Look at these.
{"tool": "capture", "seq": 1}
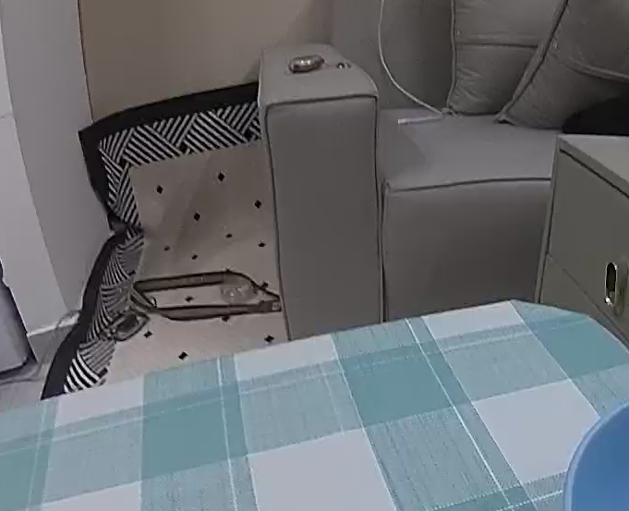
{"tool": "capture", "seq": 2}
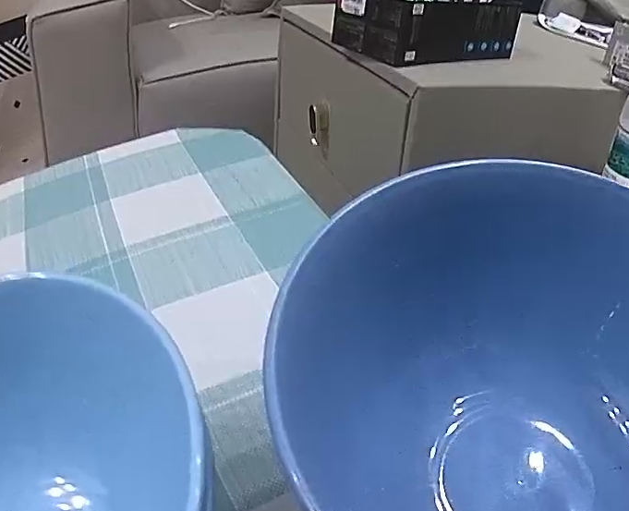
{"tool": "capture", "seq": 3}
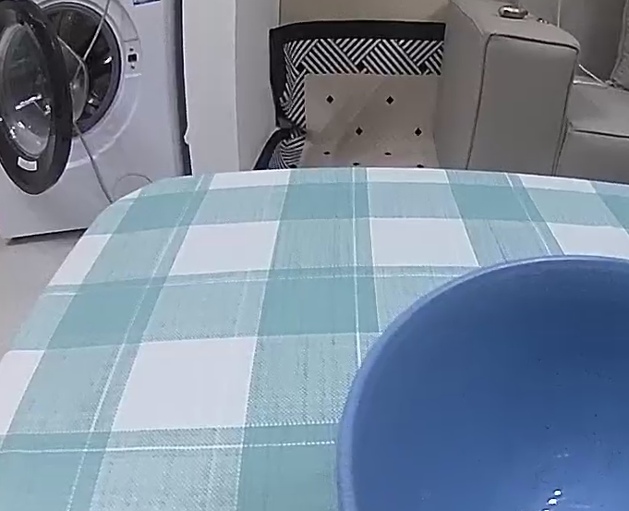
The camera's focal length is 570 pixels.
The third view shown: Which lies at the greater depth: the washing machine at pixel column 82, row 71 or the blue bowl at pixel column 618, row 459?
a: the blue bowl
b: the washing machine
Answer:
b: the washing machine
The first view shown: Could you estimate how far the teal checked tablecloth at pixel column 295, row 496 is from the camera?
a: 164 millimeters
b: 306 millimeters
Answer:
b: 306 millimeters
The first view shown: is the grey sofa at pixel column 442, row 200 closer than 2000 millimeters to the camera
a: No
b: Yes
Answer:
b: Yes
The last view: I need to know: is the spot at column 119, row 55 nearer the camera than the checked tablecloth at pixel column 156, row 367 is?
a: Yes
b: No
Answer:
b: No
